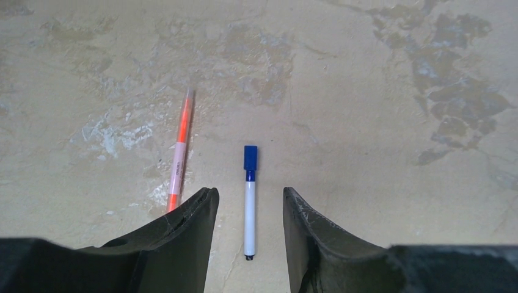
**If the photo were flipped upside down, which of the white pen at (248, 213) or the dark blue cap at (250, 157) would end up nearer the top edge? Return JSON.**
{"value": "the white pen"}

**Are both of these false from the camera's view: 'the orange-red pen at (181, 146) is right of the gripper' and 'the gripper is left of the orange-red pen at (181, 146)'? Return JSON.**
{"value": "yes"}

